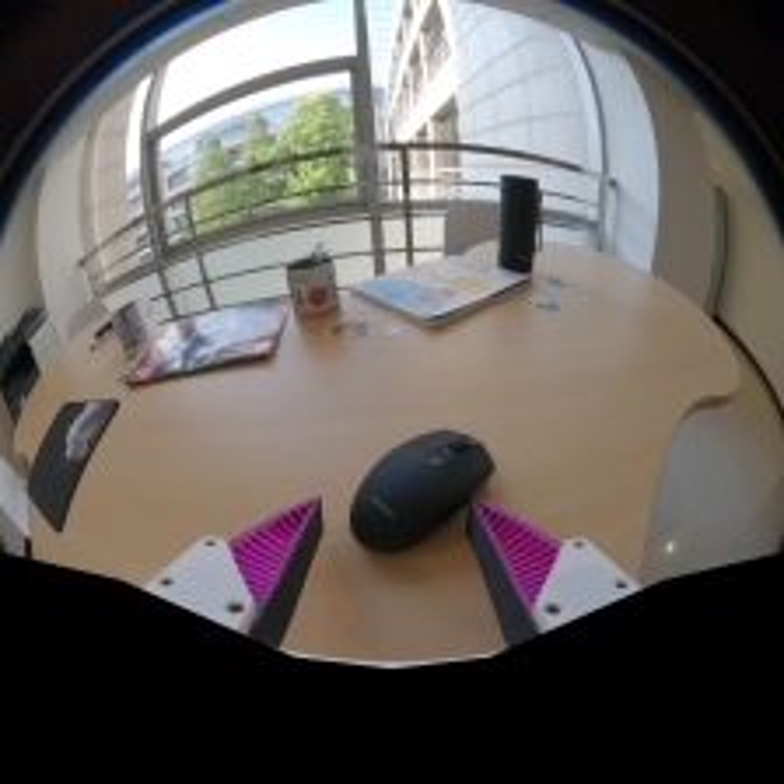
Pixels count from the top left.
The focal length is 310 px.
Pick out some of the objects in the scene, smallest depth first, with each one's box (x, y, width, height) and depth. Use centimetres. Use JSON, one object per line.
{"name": "black computer mouse", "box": [350, 430, 144, 123], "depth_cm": 17.7}
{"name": "white pen cup", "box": [287, 256, 53, 62], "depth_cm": 39.5}
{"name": "magazine", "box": [126, 298, 164, 87], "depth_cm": 42.1}
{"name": "magazine", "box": [350, 256, 182, 70], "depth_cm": 47.3}
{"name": "black cylindrical speaker", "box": [497, 175, 42, 98], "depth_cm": 47.8}
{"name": "chair", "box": [444, 200, 56, 56], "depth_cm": 117.1}

